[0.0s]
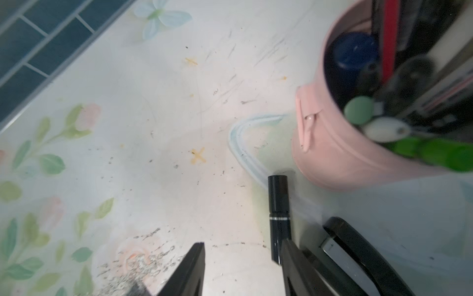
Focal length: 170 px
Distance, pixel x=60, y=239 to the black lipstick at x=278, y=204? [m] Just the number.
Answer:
0.279
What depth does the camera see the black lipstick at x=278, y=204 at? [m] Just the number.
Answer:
0.164
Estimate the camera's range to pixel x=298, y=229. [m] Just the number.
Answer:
0.173
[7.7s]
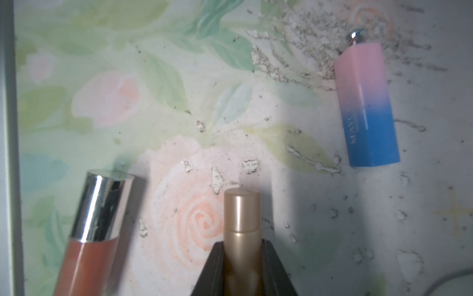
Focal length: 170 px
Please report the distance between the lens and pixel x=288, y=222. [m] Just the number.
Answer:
0.109
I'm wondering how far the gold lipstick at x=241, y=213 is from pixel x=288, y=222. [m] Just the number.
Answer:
0.043
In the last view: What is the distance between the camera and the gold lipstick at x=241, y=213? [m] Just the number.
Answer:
0.083
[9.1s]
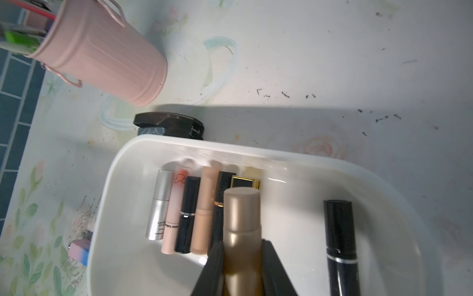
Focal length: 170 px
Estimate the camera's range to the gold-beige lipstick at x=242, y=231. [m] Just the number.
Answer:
0.081
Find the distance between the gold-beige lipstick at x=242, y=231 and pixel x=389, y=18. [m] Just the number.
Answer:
0.220
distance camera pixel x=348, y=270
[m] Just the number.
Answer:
0.117
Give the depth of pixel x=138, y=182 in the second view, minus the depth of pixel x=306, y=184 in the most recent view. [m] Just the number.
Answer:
-0.048
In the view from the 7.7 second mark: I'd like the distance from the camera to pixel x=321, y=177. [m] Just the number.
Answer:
0.112
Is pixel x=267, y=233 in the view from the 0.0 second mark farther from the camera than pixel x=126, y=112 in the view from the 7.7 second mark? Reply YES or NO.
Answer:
YES
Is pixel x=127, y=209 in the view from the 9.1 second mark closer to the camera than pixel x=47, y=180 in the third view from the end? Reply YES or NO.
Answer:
YES
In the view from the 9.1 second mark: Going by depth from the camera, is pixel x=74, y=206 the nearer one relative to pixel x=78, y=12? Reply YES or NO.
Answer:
NO
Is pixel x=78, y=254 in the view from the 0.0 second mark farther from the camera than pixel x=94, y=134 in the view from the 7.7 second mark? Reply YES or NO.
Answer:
YES
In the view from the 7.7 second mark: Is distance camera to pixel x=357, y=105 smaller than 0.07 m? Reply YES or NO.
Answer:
NO
